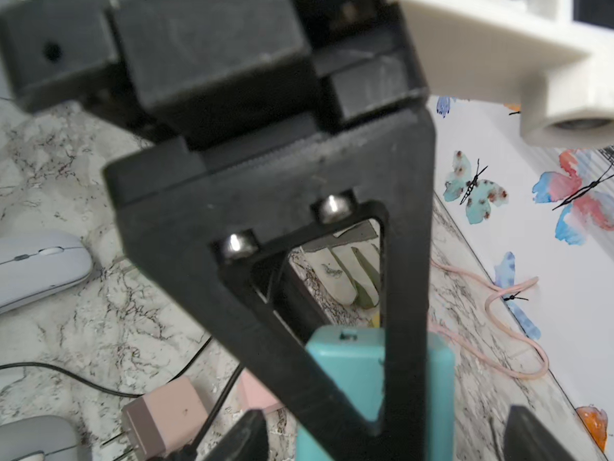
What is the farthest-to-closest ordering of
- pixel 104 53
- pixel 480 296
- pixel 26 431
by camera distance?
pixel 480 296 > pixel 26 431 > pixel 104 53

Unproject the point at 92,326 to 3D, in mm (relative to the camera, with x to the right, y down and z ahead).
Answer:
(-170, 73, 329)

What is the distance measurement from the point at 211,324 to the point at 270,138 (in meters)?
0.038

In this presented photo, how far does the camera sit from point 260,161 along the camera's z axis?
0.250ft

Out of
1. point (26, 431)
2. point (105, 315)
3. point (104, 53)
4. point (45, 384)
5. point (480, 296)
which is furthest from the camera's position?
point (480, 296)

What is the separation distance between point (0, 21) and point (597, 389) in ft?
2.086

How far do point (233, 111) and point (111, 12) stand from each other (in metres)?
0.025

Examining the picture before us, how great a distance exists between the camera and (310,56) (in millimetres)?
65

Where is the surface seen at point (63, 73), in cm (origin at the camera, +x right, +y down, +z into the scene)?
(-4.1, -2.6, 7.1)

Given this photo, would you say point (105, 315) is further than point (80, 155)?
No

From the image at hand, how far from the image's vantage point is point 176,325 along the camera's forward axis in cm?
34.8

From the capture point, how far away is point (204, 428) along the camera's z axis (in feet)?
0.949

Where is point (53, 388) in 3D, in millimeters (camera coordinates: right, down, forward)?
(-177, 106, 294)

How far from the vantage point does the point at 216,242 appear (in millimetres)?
79

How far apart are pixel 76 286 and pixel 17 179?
5.06 inches

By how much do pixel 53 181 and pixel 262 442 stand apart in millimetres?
395

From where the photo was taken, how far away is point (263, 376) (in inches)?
3.21

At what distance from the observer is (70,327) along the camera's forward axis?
1.061 ft

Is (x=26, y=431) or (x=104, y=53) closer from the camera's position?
(x=104, y=53)

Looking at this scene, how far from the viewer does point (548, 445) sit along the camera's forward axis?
2.77 inches

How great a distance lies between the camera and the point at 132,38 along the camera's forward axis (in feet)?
0.226

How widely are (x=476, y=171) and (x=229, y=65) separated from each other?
64.0 cm

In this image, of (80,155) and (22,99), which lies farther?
(80,155)
